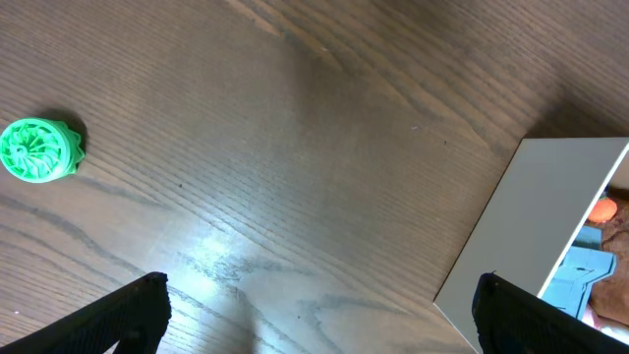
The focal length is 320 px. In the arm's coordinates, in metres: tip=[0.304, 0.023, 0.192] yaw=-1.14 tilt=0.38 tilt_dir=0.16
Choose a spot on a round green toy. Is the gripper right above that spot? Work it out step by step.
Round green toy: pixel (42, 153)
Going straight down, the gripper lands at: (292, 194)
Gap right in the picture ≈ -0.199 m
Gap up in the picture ≈ 0.038 m
Picture right, in the arm's axes = (cos(yaw), sin(yaw)) = (cos(-1.14), sin(-1.14)) = (0.418, -0.909)
Picture up, in the arm's axes = (-sin(yaw), cos(yaw)) = (0.909, 0.418)
Move = gap right × picture right + gap up × picture up = -0.199 × (0.418, -0.909) + 0.038 × (0.909, 0.418) = (-0.049, 0.197) m
Target = tip + move = (0.304, 0.023) + (-0.049, 0.197) = (0.255, 0.220) m
Distance to move = √((-0.049)² + 0.197²) = 0.203 m
Lined up (within 0.02 m)? 0.203 ≥ 0.02, so no
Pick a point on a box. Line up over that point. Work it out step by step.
Box: pixel (562, 170)
Going straight down, the gripper lands at: (292, 194)
Gap right in the picture ≈ 0.208 m
Gap up in the picture ≈ 0.028 m
Picture right, in the arm's axes = (cos(yaw), sin(yaw)) = (cos(-1.14), sin(-1.14)) = (0.418, -0.909)
Picture up, in the arm's axes = (-sin(yaw), cos(yaw)) = (0.909, 0.418)
Move = gap right × picture right + gap up × picture up = 0.208 × (0.418, -0.909) + 0.028 × (0.909, 0.418) = (0.112, -0.177) m
Target = tip + move = (0.304, 0.023) + (0.112, -0.177) = (0.416, -0.154) m
Distance to move = √(0.112² + (-0.177)²) = 0.209 m
Lined up before the move (within 0.02 m)? 0.209 ≥ 0.02, so no
